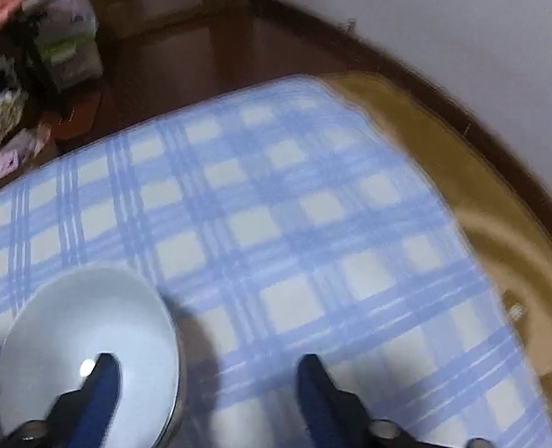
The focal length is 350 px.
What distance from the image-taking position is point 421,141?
0.32 metres

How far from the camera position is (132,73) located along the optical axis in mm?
1312

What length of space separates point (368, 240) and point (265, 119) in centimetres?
14.5

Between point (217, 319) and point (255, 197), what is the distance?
0.09 meters

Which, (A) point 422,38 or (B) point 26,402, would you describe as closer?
(B) point 26,402

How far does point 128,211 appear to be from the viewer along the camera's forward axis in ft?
0.80

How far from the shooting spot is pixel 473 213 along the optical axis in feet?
0.84

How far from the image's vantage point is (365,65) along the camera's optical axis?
50.71 inches

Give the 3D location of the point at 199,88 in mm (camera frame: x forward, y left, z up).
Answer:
(1215, 260, 506)

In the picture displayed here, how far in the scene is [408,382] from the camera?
172 mm

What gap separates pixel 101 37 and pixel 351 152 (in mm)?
1727

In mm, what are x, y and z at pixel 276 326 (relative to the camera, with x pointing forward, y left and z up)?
(191, -1, -56)

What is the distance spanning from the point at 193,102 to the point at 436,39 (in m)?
0.84

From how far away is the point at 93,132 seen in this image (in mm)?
1056

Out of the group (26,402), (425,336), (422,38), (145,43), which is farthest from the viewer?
(145,43)

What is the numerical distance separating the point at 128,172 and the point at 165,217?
6.2 centimetres

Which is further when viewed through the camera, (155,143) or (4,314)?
(155,143)

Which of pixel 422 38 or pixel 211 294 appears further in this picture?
pixel 422 38

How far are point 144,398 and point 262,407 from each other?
61mm

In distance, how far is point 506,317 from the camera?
0.681 ft

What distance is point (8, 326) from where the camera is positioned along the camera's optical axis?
0.19 metres

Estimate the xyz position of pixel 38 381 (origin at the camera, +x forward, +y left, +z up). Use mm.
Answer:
(147, 128, -85)

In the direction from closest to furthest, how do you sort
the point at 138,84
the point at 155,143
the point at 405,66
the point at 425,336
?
the point at 425,336 → the point at 155,143 → the point at 405,66 → the point at 138,84
